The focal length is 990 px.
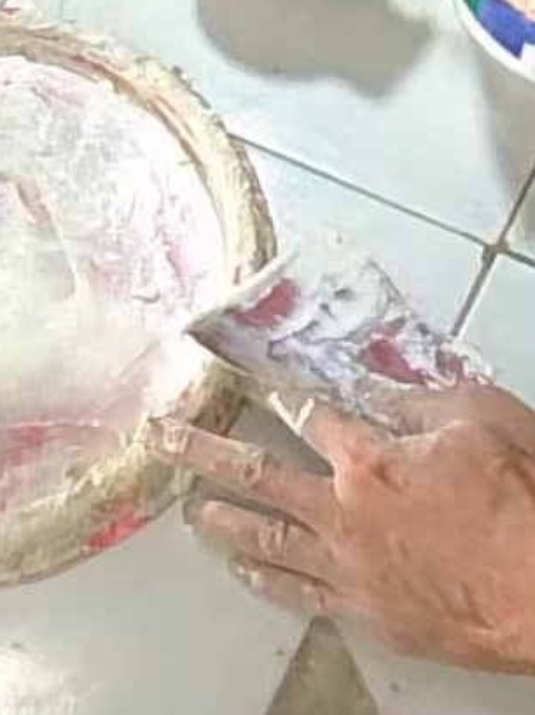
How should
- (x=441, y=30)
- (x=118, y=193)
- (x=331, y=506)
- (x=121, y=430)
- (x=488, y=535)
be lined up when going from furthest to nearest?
(x=441, y=30)
(x=118, y=193)
(x=121, y=430)
(x=331, y=506)
(x=488, y=535)

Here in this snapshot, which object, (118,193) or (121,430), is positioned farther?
(118,193)

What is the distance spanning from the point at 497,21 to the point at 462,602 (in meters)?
0.326

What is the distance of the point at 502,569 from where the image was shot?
0.339 metres

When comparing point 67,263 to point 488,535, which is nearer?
point 488,535

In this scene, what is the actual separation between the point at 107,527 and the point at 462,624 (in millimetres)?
146

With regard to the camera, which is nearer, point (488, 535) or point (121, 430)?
point (488, 535)

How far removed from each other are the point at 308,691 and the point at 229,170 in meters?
0.238

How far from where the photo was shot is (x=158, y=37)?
0.538 m

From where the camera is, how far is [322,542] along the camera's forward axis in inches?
15.14

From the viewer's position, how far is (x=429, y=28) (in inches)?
22.10

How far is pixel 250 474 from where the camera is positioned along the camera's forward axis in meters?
0.389

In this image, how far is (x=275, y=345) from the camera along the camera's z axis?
41.5 centimetres

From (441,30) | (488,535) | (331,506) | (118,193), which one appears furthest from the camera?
(441,30)

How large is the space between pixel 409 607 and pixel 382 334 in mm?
131

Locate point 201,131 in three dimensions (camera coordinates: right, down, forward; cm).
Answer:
(-3.3, -11.3, 49.2)

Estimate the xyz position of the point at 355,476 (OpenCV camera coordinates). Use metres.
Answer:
(0.031, 0.043, 0.370)

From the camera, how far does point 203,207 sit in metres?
0.487

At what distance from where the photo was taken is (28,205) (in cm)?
48.2

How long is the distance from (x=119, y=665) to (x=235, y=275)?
0.184 metres

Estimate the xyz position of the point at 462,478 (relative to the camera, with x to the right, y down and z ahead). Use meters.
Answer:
(0.065, 0.041, 0.352)

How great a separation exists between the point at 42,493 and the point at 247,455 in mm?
93

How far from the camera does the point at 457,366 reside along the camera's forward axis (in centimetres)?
45.4
